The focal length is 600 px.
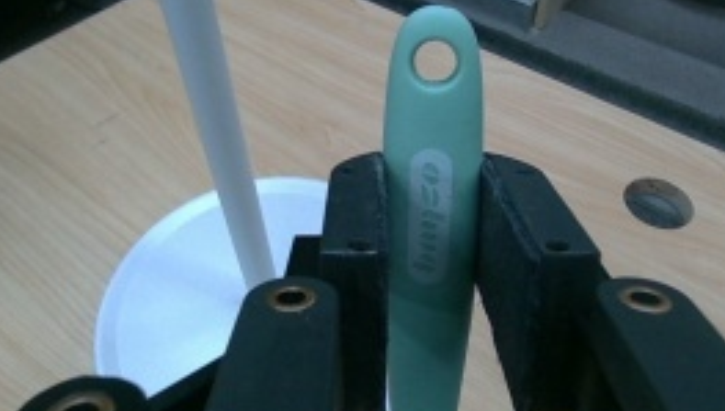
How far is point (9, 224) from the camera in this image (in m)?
0.44

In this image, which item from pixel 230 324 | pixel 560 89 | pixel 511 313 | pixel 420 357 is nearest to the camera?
pixel 511 313

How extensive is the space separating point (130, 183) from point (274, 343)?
43.0 cm

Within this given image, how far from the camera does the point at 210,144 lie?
264 mm

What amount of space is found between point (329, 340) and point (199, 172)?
42.0cm

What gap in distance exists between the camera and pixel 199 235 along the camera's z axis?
412 mm

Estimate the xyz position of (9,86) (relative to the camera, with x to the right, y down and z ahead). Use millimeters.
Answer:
(-315, -106, 536)

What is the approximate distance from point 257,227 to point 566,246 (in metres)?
0.25

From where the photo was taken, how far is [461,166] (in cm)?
9.6

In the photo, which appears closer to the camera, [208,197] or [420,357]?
[420,357]

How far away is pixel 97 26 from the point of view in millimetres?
595

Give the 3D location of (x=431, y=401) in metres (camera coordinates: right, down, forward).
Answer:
(0.014, 0.039, 0.123)

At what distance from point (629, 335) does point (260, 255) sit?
0.28m

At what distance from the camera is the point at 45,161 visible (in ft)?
1.56

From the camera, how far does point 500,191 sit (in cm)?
9.1

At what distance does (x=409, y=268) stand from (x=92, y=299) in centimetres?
34.5

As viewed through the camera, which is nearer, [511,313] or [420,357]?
[511,313]

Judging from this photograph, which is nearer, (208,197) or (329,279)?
(329,279)

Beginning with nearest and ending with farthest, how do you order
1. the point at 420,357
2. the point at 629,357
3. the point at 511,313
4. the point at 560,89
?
the point at 629,357
the point at 511,313
the point at 420,357
the point at 560,89

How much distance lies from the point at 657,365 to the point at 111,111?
0.52m

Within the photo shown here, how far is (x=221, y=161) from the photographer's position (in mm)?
271

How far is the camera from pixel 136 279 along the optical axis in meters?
0.39

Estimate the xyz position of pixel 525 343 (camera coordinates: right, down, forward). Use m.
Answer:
(0.021, 0.018, 0.079)
